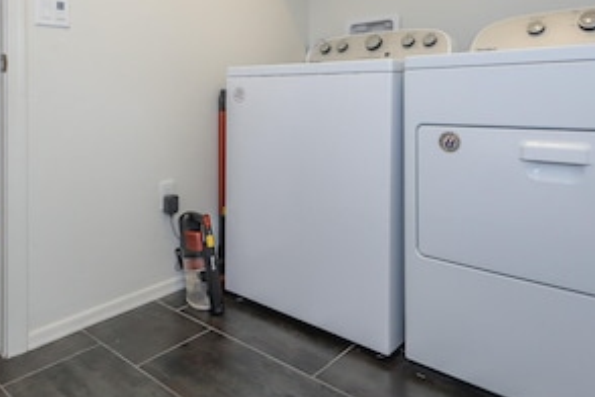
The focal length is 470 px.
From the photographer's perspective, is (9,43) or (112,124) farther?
(112,124)

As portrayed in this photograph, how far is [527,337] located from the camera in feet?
4.03

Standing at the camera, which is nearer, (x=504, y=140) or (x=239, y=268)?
(x=504, y=140)

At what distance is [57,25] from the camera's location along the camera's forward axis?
1262 millimetres

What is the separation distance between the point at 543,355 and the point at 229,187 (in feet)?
3.25

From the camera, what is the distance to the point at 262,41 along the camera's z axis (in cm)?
198

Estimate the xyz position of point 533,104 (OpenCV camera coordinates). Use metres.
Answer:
(0.51, -0.22, 1.11)

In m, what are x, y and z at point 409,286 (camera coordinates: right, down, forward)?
(0.28, 0.21, 1.38)

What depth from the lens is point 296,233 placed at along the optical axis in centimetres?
155

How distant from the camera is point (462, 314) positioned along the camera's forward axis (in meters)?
1.31

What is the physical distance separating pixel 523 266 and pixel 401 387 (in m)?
0.43

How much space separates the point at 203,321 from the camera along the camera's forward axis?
63.6 inches

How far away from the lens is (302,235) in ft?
5.04

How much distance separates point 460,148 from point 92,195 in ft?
3.56

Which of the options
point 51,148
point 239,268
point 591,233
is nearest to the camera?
point 591,233

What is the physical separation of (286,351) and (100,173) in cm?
78

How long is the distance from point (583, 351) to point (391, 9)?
1378mm

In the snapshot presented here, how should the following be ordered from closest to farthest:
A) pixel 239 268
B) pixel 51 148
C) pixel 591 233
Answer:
1. pixel 591 233
2. pixel 51 148
3. pixel 239 268

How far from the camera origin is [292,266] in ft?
5.18

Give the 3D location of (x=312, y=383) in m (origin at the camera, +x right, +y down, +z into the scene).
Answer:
(0.02, 0.44, 1.33)

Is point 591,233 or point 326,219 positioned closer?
point 591,233

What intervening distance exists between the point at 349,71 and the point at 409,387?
32.4 inches

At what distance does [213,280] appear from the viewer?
163 centimetres
